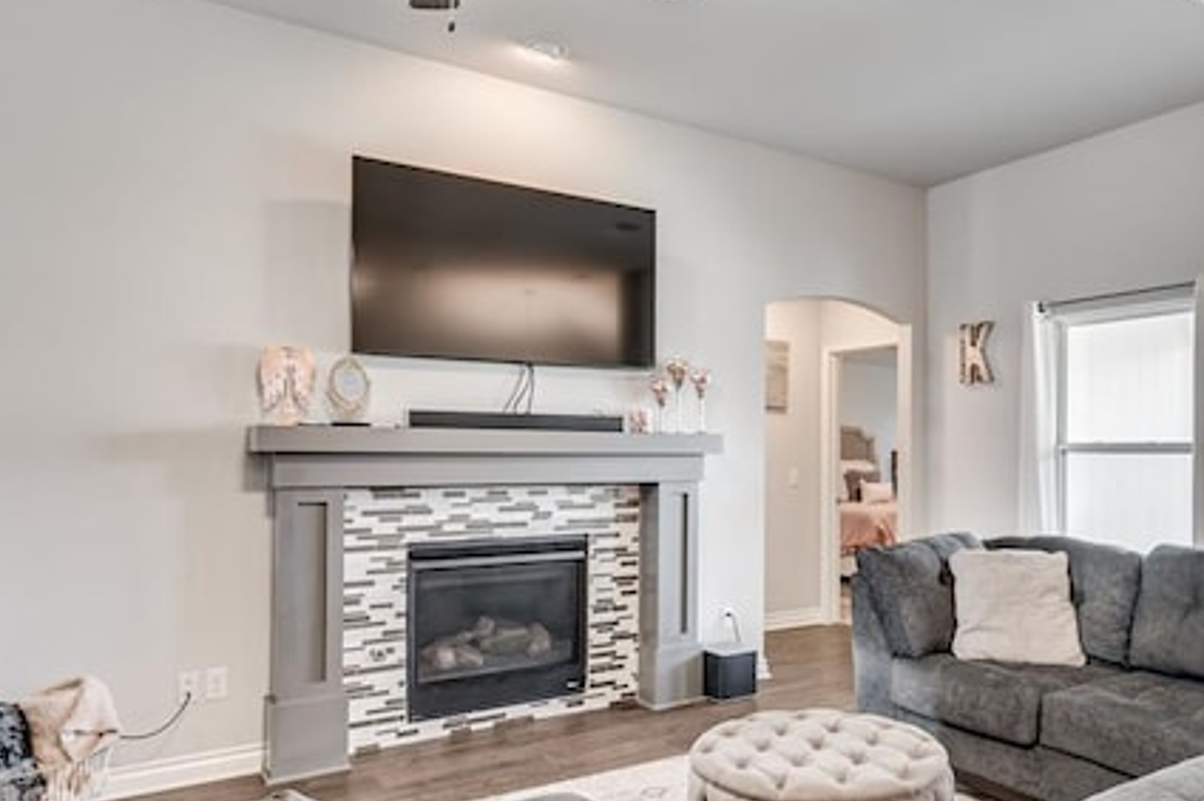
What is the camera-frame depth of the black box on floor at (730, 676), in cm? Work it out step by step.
Edge pixels: (701, 672), (758, 672)
Real size across the line of sight: about 29.0 cm
Size in pixels = 758 - 701 = 57 px
Focal length: about 870 px
Depth = focal length * real size / size in pixels = 870 * 29.0 / 57 = 442.6 cm
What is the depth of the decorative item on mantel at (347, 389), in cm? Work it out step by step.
Edge pixels: (348, 354), (347, 424)
Real size across the line of sight: about 29.2 cm
Size in pixels = sqrt((348 - 347)^2 + (424 - 354)^2) = 70 px
Depth = focal length * real size / size in pixels = 870 * 29.2 / 70 = 362.9 cm
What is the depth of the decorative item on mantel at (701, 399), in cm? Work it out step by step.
Edge pixels: (699, 367), (699, 432)
Real size across the line of sight: about 34.4 cm
Size in pixels = 432 - 367 = 65 px
Depth = focal length * real size / size in pixels = 870 * 34.4 / 65 = 460.4 cm
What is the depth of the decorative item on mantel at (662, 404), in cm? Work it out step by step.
Edge pixels: (661, 368), (664, 432)
Real size across the line of sight: about 33.0 cm
Size in pixels = sqrt((664 - 661)^2 + (432 - 368)^2) = 64 px
Depth = focal length * real size / size in pixels = 870 * 33.0 / 64 = 448.6 cm
